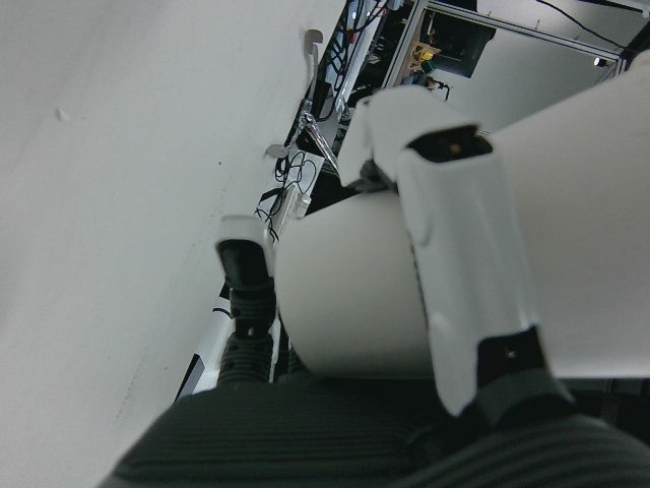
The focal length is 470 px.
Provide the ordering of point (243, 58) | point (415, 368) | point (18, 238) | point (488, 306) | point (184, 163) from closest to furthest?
point (488, 306) → point (415, 368) → point (18, 238) → point (184, 163) → point (243, 58)

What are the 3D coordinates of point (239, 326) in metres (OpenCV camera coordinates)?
(-0.030, 0.027, 0.163)

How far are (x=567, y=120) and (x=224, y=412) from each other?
3.16 inches

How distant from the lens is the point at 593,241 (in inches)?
3.11

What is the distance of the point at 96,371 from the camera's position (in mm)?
355

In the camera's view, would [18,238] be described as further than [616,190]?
Yes

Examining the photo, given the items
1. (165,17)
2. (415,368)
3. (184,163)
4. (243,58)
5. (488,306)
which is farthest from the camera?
(243,58)

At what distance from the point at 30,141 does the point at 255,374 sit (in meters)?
0.165

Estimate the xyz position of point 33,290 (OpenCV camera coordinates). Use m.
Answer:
(-0.162, 0.024, 0.259)

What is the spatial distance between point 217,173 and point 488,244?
16.15 inches

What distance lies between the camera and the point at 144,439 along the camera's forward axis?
75 millimetres

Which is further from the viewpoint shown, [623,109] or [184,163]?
[184,163]

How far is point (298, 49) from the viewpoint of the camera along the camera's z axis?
22.02 inches

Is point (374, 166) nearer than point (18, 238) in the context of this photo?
Yes

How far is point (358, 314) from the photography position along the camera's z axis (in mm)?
99

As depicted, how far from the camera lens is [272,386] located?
89 millimetres

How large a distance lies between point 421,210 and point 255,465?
0.148 feet

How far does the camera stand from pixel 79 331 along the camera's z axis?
0.315m

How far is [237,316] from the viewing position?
0.163m

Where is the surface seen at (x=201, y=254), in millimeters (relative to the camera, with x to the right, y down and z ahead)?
(-127, 7, 481)

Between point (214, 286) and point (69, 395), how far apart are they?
23.6 cm

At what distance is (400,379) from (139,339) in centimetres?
35.8

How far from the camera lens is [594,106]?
3.33 inches
